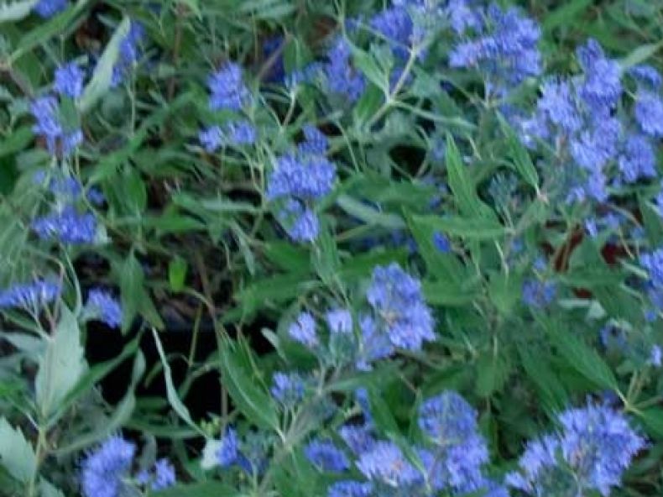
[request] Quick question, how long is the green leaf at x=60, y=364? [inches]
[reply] 2.0 in.
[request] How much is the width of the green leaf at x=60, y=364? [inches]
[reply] 0.8 in.
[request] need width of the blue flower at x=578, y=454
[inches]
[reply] 1.5 in.
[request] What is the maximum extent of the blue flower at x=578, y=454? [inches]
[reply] 2.2 in.
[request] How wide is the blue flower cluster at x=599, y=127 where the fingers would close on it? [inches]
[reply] 2.5 in.
